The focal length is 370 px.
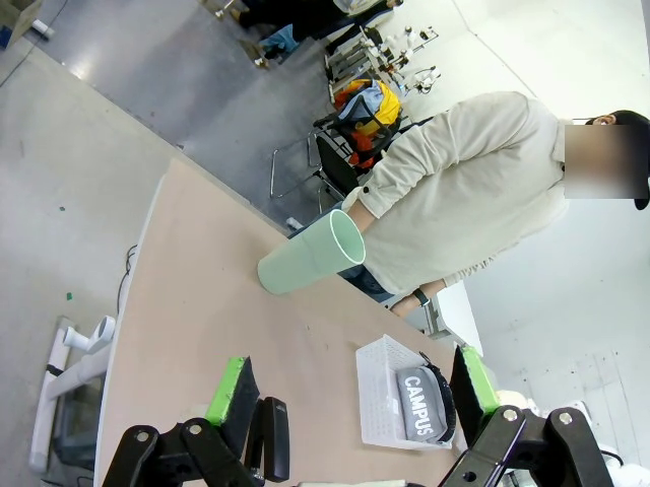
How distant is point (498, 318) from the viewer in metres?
3.445

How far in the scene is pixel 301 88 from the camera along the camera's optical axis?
3.676 m

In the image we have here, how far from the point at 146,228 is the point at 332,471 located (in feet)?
1.503

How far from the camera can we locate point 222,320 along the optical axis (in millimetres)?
483

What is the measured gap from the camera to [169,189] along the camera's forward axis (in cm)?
49.6

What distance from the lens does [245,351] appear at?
0.492 meters

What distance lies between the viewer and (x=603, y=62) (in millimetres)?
3059

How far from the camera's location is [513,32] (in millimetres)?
4126

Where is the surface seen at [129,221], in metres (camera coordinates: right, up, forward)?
(-0.840, 0.118, 1.415)

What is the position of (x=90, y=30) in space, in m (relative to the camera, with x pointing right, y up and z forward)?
(-1.353, 1.257, 1.531)

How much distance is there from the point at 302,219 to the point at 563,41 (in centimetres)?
421.3

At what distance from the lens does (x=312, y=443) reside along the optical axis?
0.512m

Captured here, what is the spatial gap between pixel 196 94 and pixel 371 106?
49.21 inches

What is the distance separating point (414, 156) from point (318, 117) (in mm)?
3169

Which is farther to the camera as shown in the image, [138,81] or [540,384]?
[540,384]

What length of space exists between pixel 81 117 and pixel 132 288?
1.480 m

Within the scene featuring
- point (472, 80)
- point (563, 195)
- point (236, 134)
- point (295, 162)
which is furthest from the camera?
point (472, 80)

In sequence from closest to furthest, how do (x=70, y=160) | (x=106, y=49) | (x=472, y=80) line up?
(x=70, y=160) < (x=106, y=49) < (x=472, y=80)

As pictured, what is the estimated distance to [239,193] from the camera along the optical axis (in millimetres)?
2129

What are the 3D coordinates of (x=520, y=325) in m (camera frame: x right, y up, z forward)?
(1.931, -0.755, 3.262)

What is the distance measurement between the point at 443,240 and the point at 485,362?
10.155ft

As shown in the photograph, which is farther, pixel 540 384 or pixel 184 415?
pixel 540 384

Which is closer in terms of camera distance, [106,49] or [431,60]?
[106,49]
